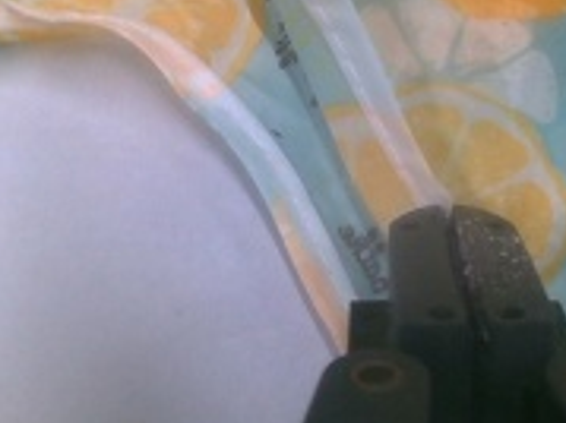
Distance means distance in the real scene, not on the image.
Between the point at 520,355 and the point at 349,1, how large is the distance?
0.204 feet

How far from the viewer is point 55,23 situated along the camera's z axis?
0.405 ft

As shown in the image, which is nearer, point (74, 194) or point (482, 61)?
point (482, 61)

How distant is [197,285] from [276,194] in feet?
0.099

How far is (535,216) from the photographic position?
0.299 feet

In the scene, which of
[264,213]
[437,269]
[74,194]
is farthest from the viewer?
[74,194]

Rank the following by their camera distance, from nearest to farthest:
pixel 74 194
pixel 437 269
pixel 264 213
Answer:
pixel 437 269
pixel 264 213
pixel 74 194

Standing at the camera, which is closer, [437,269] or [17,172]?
[437,269]

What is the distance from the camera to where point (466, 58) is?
0.369 feet

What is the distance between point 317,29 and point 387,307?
46mm

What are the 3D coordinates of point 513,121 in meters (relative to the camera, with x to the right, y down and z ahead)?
(0.035, -0.014, 0.100)

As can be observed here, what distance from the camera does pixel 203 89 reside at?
0.108 metres

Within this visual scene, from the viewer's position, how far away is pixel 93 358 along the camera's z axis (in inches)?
4.76

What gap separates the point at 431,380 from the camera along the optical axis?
0.243ft

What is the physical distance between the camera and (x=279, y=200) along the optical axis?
0.322 feet

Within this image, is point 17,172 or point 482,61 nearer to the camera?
point 482,61

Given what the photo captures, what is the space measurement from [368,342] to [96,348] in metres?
0.057

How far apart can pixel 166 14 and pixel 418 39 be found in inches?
1.69

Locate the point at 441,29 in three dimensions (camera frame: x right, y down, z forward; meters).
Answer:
(0.028, -0.032, 0.119)

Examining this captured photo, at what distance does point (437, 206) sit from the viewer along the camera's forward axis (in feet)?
0.309

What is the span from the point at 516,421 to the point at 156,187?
79 millimetres

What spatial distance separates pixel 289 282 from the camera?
105 millimetres

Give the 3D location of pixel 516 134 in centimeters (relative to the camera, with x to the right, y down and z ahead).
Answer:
(3.4, -1.1, 9.6)
